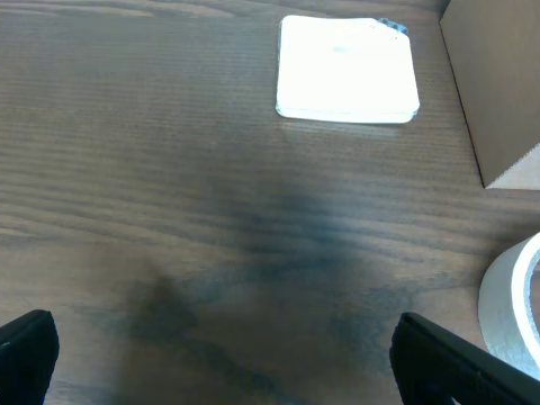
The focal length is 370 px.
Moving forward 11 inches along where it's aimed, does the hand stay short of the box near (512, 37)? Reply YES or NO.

NO.

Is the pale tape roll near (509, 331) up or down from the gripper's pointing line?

Down.

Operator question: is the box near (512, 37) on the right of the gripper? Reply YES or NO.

YES.

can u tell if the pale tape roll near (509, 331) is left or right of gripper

Right.

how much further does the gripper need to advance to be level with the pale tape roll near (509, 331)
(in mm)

Approx. 36 millimetres.

